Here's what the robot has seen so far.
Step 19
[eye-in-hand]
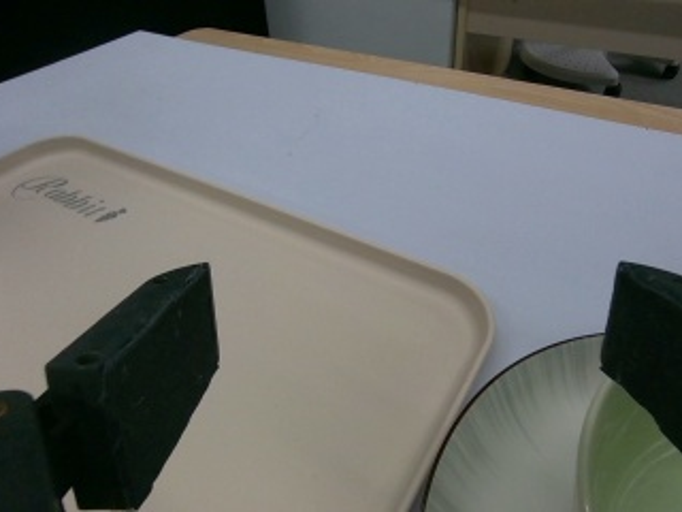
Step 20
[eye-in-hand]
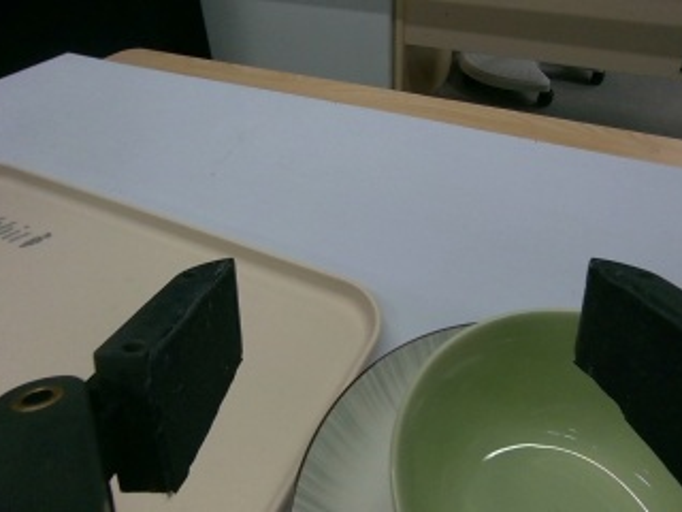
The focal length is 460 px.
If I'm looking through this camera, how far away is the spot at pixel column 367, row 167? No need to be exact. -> Around 0.37 metres.
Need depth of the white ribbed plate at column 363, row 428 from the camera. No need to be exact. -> 0.19 metres from the camera.
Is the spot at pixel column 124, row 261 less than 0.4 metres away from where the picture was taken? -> Yes.
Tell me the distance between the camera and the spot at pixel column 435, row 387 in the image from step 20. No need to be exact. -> Looks like 0.15 metres.
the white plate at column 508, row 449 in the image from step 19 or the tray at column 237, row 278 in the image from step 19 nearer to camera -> The closer one is the white plate.
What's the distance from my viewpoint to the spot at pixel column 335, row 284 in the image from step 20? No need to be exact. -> 0.26 metres, roughly.
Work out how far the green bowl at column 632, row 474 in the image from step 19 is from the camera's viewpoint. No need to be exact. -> I'd say 0.14 metres.
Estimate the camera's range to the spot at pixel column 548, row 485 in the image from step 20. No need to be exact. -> 0.17 metres, roughly.
